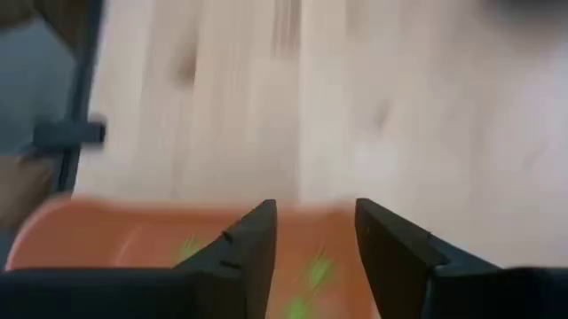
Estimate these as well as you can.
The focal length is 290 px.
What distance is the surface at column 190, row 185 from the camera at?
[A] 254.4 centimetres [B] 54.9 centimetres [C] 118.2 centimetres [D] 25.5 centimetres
[D] 25.5 centimetres
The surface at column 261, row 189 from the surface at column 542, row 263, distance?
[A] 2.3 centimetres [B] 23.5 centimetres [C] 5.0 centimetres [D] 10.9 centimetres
[B] 23.5 centimetres
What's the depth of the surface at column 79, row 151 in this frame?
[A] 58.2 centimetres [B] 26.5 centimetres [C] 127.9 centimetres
[B] 26.5 centimetres
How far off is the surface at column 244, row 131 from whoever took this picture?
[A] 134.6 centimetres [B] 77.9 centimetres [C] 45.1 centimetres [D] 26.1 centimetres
[D] 26.1 centimetres
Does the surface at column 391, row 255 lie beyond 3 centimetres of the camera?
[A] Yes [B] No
[A] Yes
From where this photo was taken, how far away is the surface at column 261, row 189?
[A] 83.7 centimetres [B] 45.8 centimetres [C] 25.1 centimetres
[C] 25.1 centimetres
